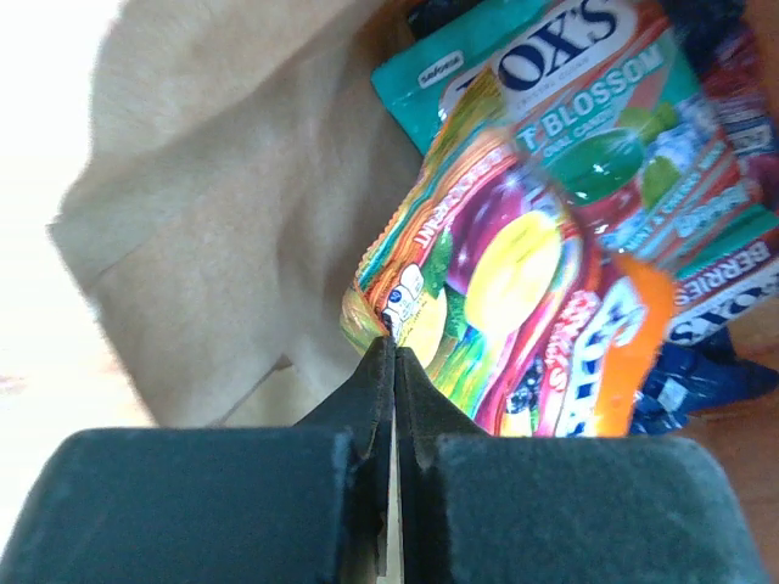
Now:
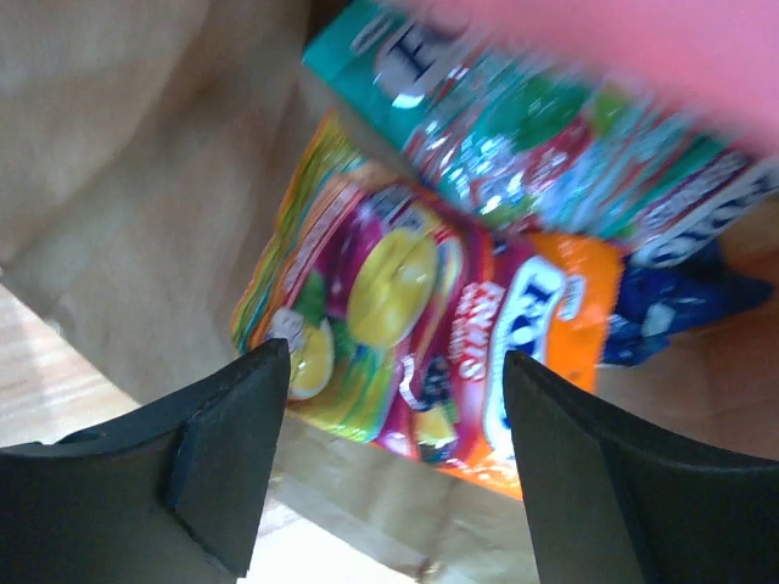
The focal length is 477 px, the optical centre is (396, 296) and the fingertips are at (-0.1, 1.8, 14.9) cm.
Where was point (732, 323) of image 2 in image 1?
[740, 410]
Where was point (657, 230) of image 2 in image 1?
[682, 307]
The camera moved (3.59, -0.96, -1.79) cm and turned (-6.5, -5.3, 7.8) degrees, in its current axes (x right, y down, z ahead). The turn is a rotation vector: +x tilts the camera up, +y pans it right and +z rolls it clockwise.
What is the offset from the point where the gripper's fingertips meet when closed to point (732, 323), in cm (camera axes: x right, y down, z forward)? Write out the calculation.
Match in image 1: (740, 410)
Lens distortion: small
Corrected for the turn = (740, 410) rotated by (6.5, 5.3, -7.8) degrees = (815, 307)
Disparity in x = 815 − 732 = 83 px
Pixels from centre = 815 − 396 = 419 px
Depth = (focal length × move right − pixels from centre × move ahead) ÷ disparity = (477 × 3.59 − 419 × (-1.79)) ÷ 83 = (1712.43 − (-750.01)) ÷ 83 = 2462.44 ÷ 83 = 29.7 cm
Right of the camera ≈ 21.2 cm
Down from the camera ≈ 1.7 cm
From the fingertips = (right, down, depth) − fingertips = (21.2, 1.7, 29.7) − (-0.1, 1.8, 14.9) = (21.3, -0.1, 14.8) cm
Between the fingers? no
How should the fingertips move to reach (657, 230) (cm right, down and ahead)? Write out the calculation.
Match in image 1: (682, 307)
Lens distortion: small
Corrected for the turn = (682, 307) rotated by (6.5, 5.3, -7.8) degrees = (743, 207)
Disparity in x = 743 − 657 = 86 px
Pixels from centre = 743 − 396 = 347 px
Depth = (focal length × move right − pixels from centre × move ahead) ÷ disparity = (477 × 3.59 − 347 × (-1.79)) ÷ 86 = (1712.43 − (-621.13)) ÷ 86 = 2333.56 ÷ 86 = 27.1 cm
Right of the camera ≈ 15.0 cm
Down from the camera ≈ -3.8 cm
From the fingertips = (right, down, depth) − fingertips = (15.0, -3.8, 27.1) − (-0.1, 1.8, 14.9) = (15.1, -5.6, 12.2) cm
Between the fingers? no
